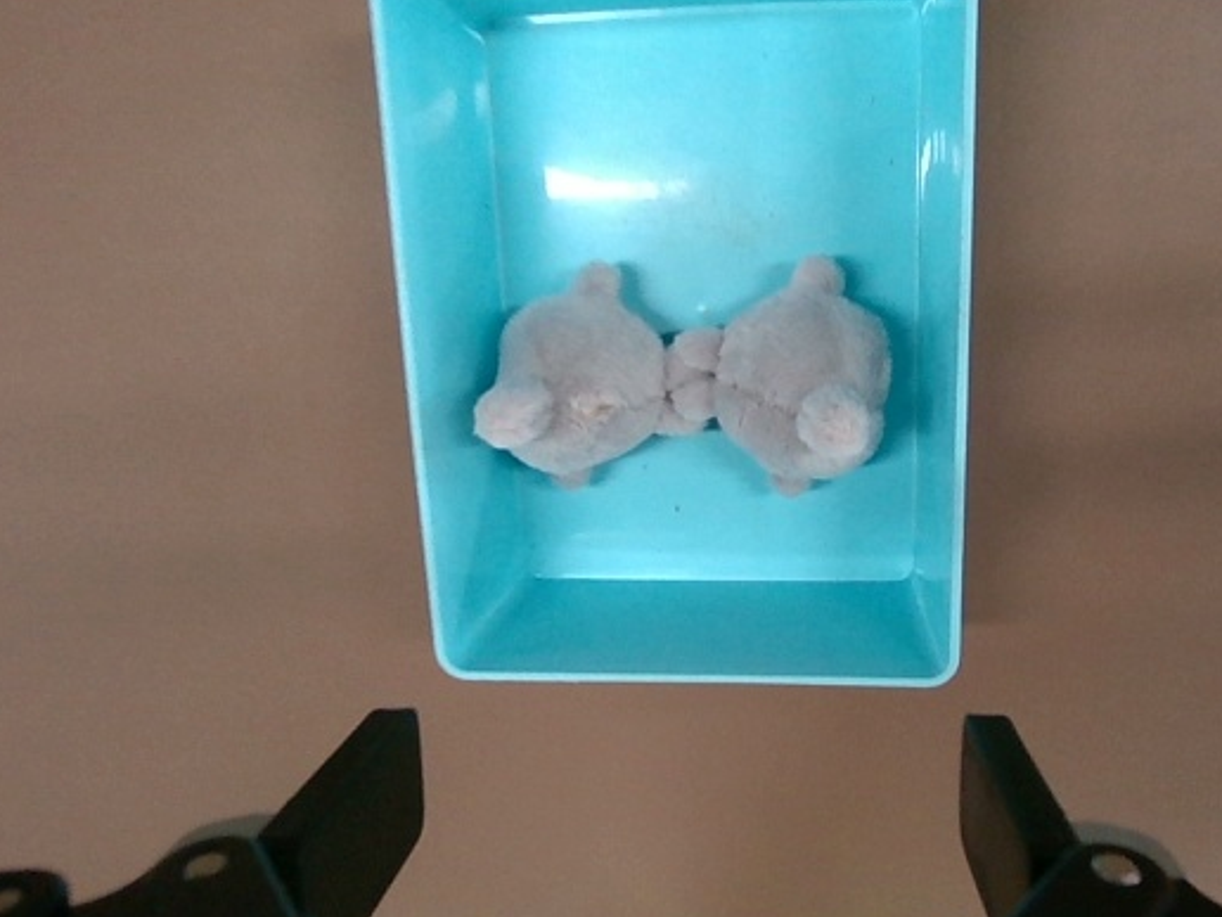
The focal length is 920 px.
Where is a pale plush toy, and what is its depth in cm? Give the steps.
Pixel: (796, 396)
Opposite edges: (722, 429), (884, 331)
Span in pixels = sqrt((884 - 722)^2 + (429 - 331)^2) = 189 px
Real span: about 9.1 cm
Depth = focal length * real span / span in pixels = 920 * 9.1 / 189 = 44.3 cm
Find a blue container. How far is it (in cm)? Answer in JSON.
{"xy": [697, 107], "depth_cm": 46.4}
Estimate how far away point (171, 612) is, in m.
0.55
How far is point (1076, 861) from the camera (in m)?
0.11
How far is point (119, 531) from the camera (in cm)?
53.6
